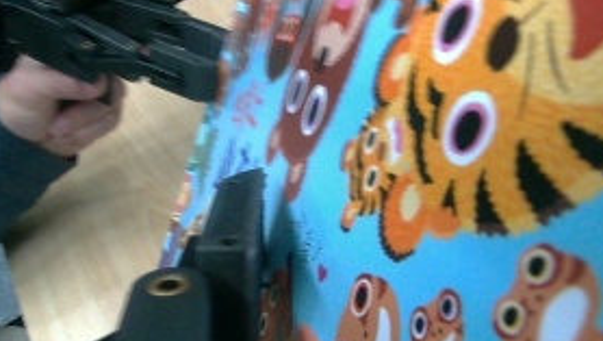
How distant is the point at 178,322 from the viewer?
0.064 metres

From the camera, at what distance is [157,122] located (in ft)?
1.548

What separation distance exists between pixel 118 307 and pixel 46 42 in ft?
0.645

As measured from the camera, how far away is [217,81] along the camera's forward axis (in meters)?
0.248

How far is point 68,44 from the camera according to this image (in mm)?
251

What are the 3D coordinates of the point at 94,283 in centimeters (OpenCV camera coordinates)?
(-16.5, 9.0, 36.4)

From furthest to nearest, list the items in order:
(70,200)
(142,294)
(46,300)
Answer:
(70,200) > (46,300) > (142,294)

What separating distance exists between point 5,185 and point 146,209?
114 mm

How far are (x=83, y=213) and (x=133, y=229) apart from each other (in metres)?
0.057

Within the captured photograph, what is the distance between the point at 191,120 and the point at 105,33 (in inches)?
8.37

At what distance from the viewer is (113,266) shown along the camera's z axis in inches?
14.62

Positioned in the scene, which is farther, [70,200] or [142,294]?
[70,200]

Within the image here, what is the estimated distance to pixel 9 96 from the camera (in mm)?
281

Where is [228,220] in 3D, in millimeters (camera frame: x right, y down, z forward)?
(-14, 10, 90)

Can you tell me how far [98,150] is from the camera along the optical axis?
46.1 centimetres

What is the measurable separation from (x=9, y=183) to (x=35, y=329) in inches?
4.60

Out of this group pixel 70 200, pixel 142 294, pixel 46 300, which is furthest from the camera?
pixel 70 200

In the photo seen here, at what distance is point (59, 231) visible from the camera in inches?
15.89

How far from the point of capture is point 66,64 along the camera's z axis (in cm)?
26.0

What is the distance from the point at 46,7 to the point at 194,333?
0.834 feet

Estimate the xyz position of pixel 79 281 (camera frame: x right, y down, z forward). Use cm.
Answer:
(-17.9, 8.9, 36.7)
